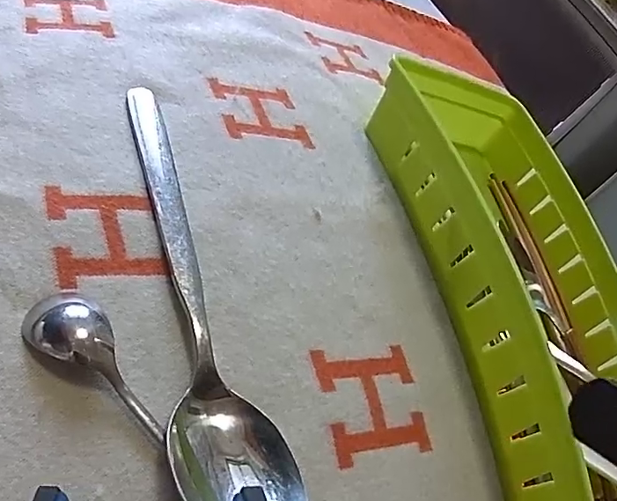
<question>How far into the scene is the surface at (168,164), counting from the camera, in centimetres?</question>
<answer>~21.7 centimetres</answer>
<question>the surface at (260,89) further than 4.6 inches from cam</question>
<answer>yes</answer>
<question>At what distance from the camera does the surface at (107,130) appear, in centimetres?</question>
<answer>~21.5 centimetres</answer>
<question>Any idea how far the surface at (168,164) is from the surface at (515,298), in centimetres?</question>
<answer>~15.2 centimetres</answer>
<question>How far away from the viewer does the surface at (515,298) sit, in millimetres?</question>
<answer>~216 millimetres</answer>
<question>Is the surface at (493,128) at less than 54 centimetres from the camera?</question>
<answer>yes</answer>
